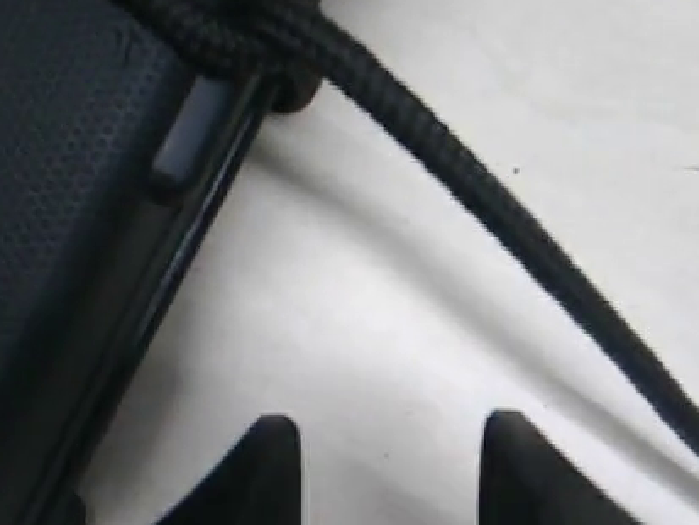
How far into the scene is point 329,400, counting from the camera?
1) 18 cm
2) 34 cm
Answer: 1
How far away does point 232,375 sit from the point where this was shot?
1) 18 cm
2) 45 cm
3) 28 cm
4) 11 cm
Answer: 1
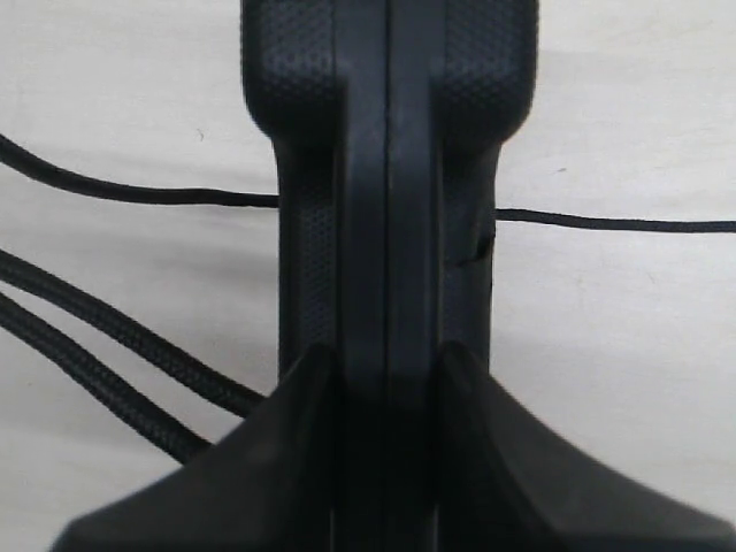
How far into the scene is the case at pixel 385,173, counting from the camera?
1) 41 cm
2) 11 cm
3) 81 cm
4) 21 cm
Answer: 2
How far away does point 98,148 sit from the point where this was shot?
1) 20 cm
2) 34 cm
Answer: 2
